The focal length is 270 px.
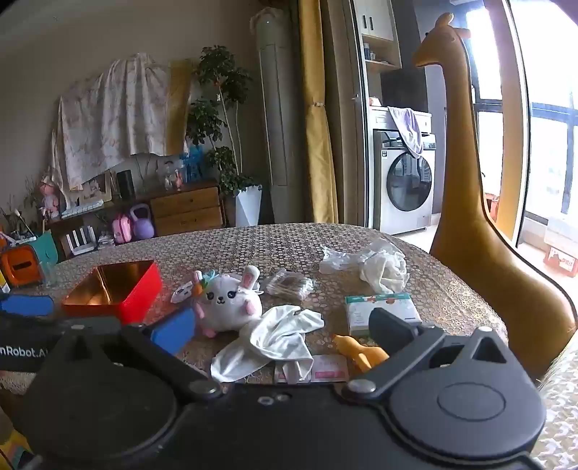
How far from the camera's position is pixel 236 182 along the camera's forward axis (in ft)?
6.184

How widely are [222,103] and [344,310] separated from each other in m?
1.816

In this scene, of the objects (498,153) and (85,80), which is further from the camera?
(498,153)

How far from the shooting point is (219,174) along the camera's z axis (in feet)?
6.402

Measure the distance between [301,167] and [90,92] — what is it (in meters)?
1.824

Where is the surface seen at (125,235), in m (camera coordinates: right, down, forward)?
(-1.181, -0.081, 1.755)

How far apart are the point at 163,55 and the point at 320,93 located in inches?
50.39

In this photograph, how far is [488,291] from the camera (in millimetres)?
615

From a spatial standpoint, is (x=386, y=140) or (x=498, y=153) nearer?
(x=386, y=140)

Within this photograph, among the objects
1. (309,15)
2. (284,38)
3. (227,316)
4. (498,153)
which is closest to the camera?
(227,316)

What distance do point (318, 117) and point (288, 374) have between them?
165.9 cm

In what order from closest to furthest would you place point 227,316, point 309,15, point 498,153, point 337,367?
point 337,367 → point 227,316 → point 309,15 → point 498,153

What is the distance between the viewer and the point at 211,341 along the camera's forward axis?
0.400m

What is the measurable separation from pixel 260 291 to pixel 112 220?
74.39 inches

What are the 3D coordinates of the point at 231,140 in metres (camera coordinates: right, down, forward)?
(-0.383, -0.771, 1.821)

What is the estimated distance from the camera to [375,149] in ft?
5.644

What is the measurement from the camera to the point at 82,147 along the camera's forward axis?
5.164ft

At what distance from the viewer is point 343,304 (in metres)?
0.465

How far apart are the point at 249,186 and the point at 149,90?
1.127 m

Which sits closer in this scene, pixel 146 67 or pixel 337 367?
pixel 337 367

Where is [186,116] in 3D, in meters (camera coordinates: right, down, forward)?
(-0.731, -0.977, 1.758)

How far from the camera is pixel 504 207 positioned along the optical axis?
75.0cm

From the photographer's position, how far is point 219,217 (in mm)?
1927
